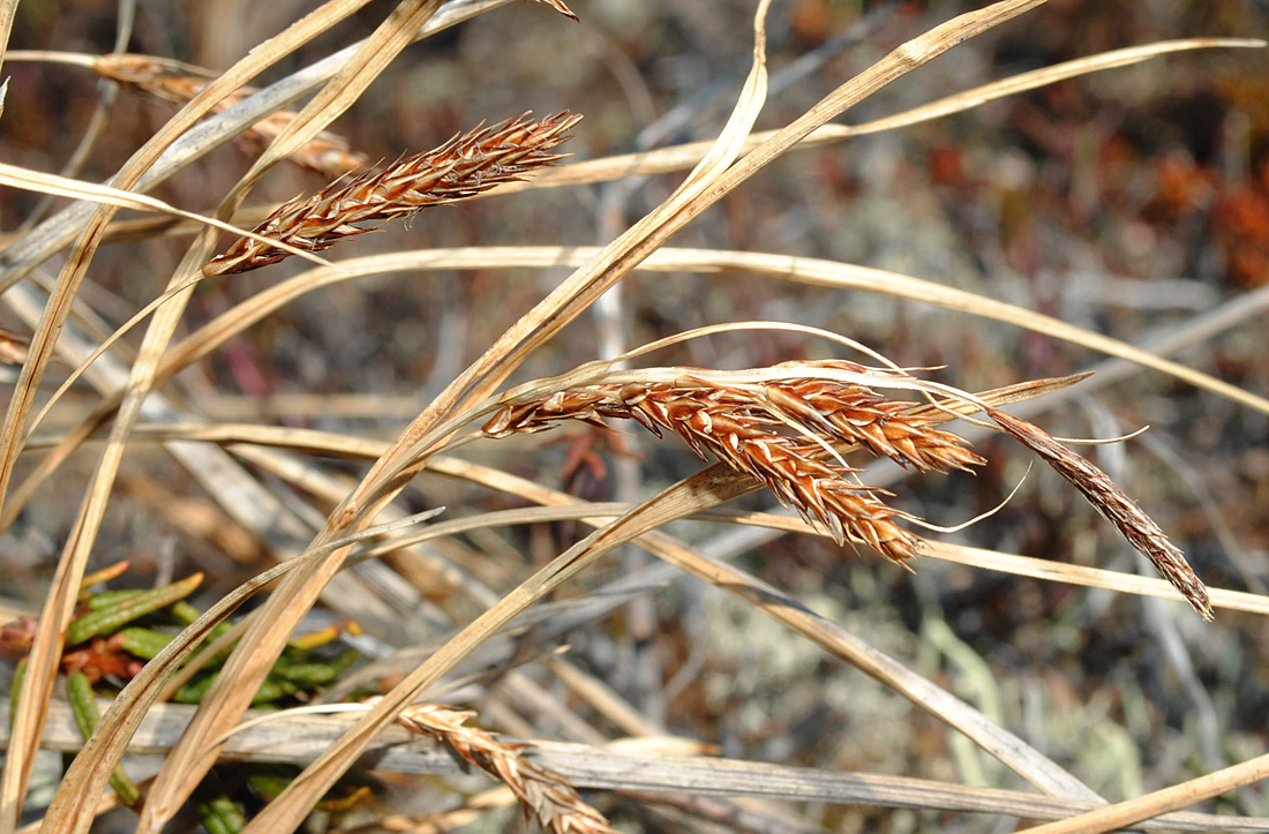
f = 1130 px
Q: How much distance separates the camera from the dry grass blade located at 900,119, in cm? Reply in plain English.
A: The dry grass blade located at 900,119 is at a depth of 10.0 cm.
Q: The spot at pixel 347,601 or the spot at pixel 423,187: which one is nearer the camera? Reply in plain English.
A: Between the spot at pixel 347,601 and the spot at pixel 423,187, the one more in the foreground is the spot at pixel 423,187.
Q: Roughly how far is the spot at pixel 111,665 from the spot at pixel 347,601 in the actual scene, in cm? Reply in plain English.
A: From the spot at pixel 111,665 to the spot at pixel 347,601 it is 3.7 cm.
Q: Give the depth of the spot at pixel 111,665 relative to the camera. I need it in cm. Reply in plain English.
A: The camera is separated from the spot at pixel 111,665 by 9.7 cm.
